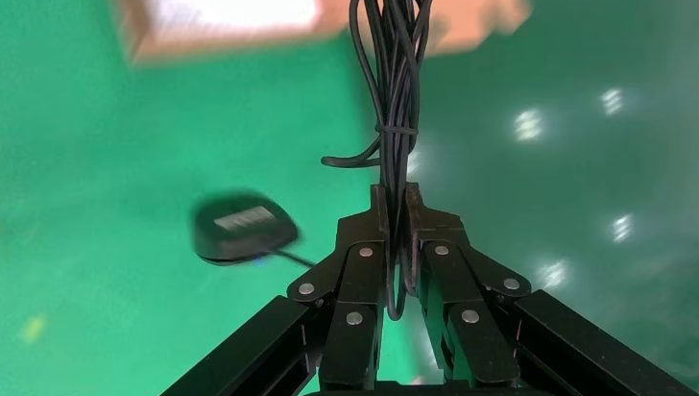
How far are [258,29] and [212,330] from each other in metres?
0.206

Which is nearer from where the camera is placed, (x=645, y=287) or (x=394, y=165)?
(x=394, y=165)

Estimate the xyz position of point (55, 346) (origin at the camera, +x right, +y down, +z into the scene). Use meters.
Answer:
(-0.171, 0.086, 0.251)

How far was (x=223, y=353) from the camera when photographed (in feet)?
0.274

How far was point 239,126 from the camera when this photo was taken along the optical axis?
0.935 ft

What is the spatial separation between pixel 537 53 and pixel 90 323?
44.3 cm

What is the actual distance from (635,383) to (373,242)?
69 mm

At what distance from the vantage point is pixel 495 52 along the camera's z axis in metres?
0.390

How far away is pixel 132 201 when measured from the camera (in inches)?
10.38

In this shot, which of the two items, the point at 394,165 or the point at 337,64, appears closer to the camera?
the point at 394,165

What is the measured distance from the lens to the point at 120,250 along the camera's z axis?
26.4cm

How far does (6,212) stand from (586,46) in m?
0.534

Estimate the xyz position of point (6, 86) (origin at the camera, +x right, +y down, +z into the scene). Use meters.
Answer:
(-0.185, -0.061, 0.233)

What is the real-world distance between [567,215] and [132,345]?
44.3 centimetres

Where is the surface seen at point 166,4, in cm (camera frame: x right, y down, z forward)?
(-11.1, -11.8, 25.8)

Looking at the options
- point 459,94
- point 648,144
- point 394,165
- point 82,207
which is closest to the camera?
point 394,165

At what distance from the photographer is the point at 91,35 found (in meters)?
0.247

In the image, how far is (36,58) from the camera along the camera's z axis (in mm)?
237

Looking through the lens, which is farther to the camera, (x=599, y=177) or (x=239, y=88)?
(x=599, y=177)

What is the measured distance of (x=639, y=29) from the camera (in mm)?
504

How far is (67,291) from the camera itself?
25.3 cm

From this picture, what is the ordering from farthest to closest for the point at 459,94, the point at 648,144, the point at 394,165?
the point at 648,144
the point at 459,94
the point at 394,165

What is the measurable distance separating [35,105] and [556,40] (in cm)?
45.2
